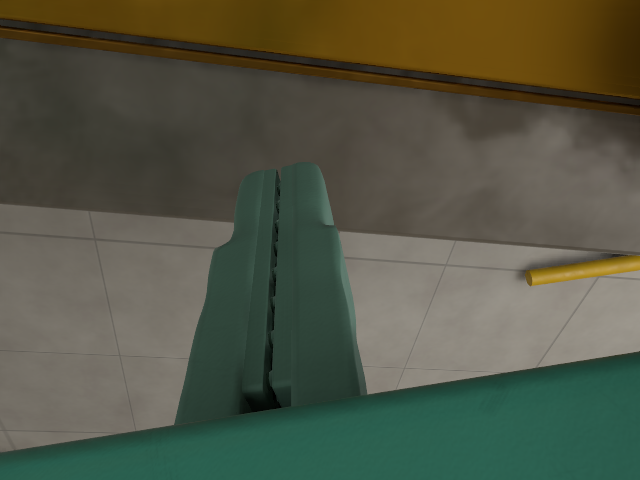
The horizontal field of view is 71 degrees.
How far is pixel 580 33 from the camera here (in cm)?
29.8

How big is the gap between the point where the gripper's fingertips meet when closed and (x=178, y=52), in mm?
196

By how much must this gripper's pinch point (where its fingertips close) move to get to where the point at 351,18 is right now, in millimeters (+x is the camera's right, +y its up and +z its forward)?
(30, 119, 142)

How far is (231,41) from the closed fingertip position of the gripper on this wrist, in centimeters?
18.7

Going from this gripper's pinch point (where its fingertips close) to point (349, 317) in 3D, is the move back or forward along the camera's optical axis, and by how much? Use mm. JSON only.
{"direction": "back", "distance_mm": 69}

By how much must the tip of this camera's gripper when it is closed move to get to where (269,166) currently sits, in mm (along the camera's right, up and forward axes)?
(-33, 39, 235)

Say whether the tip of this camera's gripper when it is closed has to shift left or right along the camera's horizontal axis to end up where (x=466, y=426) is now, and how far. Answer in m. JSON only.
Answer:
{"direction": "right", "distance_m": 0.024}

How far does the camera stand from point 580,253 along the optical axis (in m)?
1.60

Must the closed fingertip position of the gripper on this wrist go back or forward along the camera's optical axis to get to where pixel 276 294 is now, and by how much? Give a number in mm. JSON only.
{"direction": "back", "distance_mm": 61}

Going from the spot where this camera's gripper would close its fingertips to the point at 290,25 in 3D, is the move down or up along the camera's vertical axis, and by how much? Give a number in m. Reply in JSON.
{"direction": "up", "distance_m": 0.115}

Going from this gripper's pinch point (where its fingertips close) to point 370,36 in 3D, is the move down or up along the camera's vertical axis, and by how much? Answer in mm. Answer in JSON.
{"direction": "up", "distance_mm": 111}

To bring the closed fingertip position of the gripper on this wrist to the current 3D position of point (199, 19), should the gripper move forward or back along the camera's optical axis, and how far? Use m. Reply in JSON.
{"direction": "forward", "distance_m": 0.138}

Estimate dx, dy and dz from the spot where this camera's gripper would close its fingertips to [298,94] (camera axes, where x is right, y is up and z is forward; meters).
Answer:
(-0.006, 0.089, 0.198)

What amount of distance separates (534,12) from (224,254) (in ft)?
0.96

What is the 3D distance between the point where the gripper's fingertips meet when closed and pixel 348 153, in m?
0.24

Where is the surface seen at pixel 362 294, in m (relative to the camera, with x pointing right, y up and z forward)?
(0.159, -0.204, 1.671)

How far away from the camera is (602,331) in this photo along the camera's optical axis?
1873mm

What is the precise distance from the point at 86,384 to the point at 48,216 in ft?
2.91

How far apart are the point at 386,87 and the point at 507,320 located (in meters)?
1.68

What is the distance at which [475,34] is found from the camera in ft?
0.97
